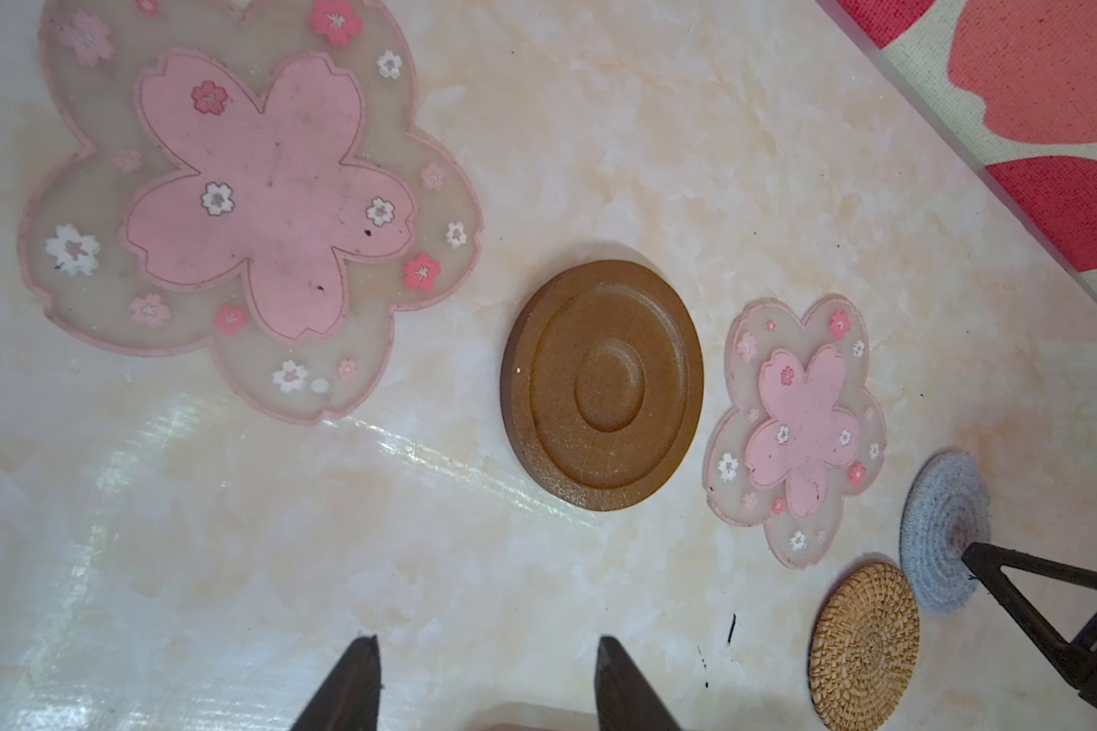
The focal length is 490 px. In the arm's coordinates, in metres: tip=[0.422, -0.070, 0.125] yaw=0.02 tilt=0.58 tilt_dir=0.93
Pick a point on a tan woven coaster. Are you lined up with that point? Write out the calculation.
Tan woven coaster: at (862, 657)
Spot straight below the gripper: (375, 509)
Offset right in the image ≈ 0.315 m
Offset up in the image ≈ -0.122 m
Image right, in the arm's axes = (cos(yaw), sin(yaw)) = (cos(0.02), sin(0.02)) = (1.000, 0.020)
Image up, in the arm's axes = (-sin(yaw), cos(yaw)) = (-0.020, 1.000)
Move = offset right · image right + offset up · image up = 0.315 · (1.000, 0.020) + (-0.122) · (-0.020, 1.000) = (0.317, -0.116) m
Target = tip + move = (0.422, -0.070) + (0.317, -0.116) = (0.739, -0.186) m
Distance to move = √(0.317² + (-0.116)²) = 0.338 m
Lined up (within 0.02 m)? 0.338 ≥ 0.02, so no
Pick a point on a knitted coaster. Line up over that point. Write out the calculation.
Knitted coaster: at (945, 521)
Spot straight below the gripper: (375, 509)
Offset right in the image ≈ 0.399 m
Offset up in the image ≈ -0.047 m
Image right, in the arm's axes = (cos(yaw), sin(yaw)) = (cos(0.02), sin(0.02)) = (1.000, 0.020)
Image up, in the arm's axes = (-sin(yaw), cos(yaw)) = (-0.020, 1.000)
Move = offset right · image right + offset up · image up = 0.399 · (1.000, 0.020) + (-0.047) · (-0.020, 1.000) = (0.400, -0.039) m
Target = tip + move = (0.422, -0.070) + (0.400, -0.039) = (0.822, -0.109) m
Distance to move = √(0.400² + (-0.039)²) = 0.402 m
Lined up before the move (within 0.02 m)? 0.402 ≥ 0.02, so no
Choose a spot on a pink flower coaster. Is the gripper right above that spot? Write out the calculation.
Pink flower coaster: at (256, 212)
Spot straight below the gripper: (375, 509)
Offset right in the image ≈ -0.044 m
Offset up in the image ≈ 0.107 m
Image right, in the arm's axes = (cos(yaw), sin(yaw)) = (cos(0.02), sin(0.02)) = (1.000, 0.020)
Image up, in the arm's axes = (-sin(yaw), cos(yaw)) = (-0.020, 1.000)
Move = offset right · image right + offset up · image up = -0.044 · (1.000, 0.020) + 0.107 · (-0.020, 1.000) = (-0.046, 0.106) m
Target = tip + move = (0.422, -0.070) + (-0.046, 0.106) = (0.376, 0.036) m
Distance to move = √((-0.046)² + 0.106²) = 0.116 m
Lined up (within 0.02 m)? 0.116 ≥ 0.02, so no
